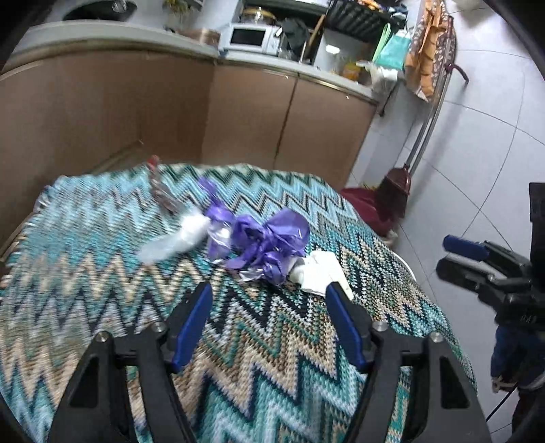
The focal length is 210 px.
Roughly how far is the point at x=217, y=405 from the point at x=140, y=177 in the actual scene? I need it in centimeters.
Approximately 34.5 cm.
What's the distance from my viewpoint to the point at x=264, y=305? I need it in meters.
The camera is 0.197 m from the point at x=264, y=305.
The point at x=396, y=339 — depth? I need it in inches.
Looks like 2.5 in.
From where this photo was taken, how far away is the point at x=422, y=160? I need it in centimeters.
Depth: 68.0 cm.
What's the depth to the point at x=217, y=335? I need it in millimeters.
Estimated at 160 mm.
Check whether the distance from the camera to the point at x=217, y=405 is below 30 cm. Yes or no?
Yes.
